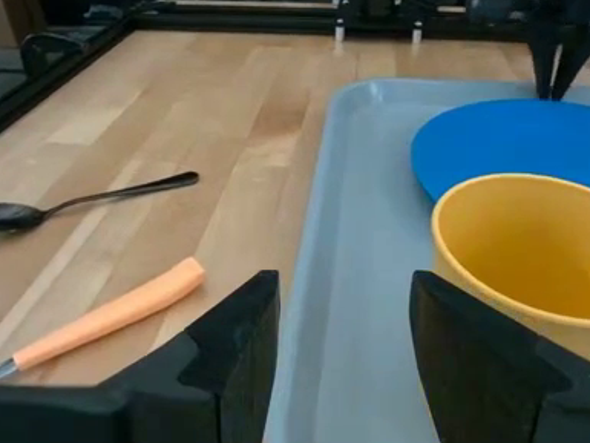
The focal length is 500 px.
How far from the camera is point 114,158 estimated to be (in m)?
0.432

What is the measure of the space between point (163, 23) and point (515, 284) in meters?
0.684

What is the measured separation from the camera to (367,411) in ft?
0.771

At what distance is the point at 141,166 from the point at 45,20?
4.059m

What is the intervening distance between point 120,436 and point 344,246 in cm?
29.7

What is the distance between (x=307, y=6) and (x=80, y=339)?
63.9 cm

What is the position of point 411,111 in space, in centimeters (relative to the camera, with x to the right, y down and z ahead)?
(11.7, -11.1, 49.5)

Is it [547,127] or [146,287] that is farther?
[547,127]

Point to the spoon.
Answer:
(0, 216)

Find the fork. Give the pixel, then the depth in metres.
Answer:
[97,327], 0.267 metres

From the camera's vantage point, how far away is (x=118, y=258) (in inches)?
12.75

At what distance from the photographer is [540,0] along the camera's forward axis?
428mm

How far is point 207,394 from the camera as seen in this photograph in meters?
0.061

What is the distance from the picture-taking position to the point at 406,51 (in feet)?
2.125

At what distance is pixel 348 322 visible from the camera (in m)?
0.279

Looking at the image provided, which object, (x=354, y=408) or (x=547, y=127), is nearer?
(x=354, y=408)

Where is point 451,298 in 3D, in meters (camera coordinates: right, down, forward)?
(0.028, 0.014, 0.088)

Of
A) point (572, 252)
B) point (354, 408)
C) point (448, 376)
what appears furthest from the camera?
point (354, 408)

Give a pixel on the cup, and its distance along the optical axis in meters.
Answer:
(558, 267), 0.208 meters

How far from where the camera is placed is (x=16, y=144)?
45.8 centimetres
